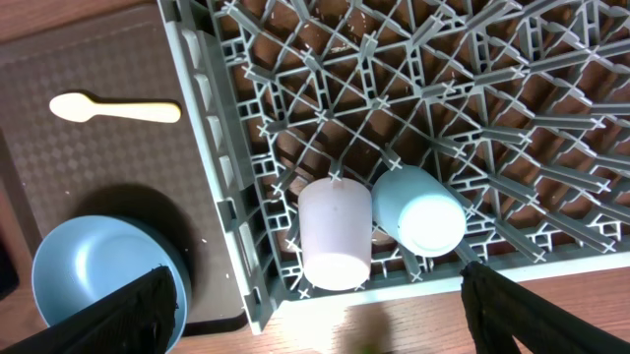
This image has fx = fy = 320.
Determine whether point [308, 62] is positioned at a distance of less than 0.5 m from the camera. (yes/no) yes
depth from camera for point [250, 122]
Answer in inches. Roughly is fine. 14 in
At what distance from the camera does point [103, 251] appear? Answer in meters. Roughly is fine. 0.42 m
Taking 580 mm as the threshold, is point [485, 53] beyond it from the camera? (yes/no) no
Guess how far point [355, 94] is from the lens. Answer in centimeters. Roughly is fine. 34 cm
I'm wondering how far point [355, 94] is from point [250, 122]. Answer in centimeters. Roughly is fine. 12 cm
